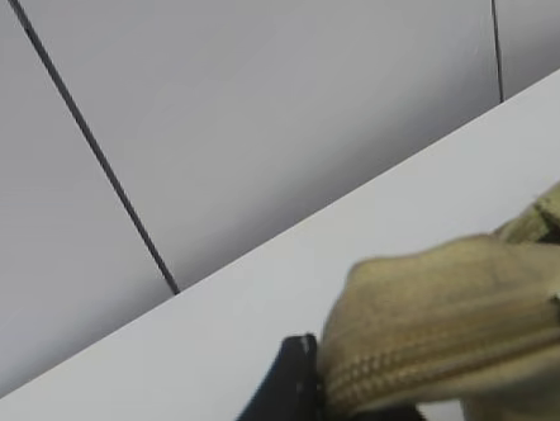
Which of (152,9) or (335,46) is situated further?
(335,46)

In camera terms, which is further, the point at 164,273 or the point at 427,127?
the point at 427,127

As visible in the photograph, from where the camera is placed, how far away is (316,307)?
0.427 m

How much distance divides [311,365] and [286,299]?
0.341m

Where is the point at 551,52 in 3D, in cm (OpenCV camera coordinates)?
(28.8, -16.7, 65.2)

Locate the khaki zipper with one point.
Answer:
(442, 354)

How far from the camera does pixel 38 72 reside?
40.4 centimetres

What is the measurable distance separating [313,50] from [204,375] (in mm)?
266

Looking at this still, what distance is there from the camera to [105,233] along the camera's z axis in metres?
0.470

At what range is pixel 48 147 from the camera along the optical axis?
16.78 inches

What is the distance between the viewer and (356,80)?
0.539 m

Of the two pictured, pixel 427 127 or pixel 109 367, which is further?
pixel 427 127

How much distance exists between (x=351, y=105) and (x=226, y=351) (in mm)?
247

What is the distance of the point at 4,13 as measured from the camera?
0.381 metres

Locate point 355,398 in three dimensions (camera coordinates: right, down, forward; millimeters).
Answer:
(11, 28, 91)

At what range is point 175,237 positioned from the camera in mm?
502

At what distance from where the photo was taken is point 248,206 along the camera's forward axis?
52.8 centimetres

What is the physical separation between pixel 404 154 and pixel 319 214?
14.5 cm
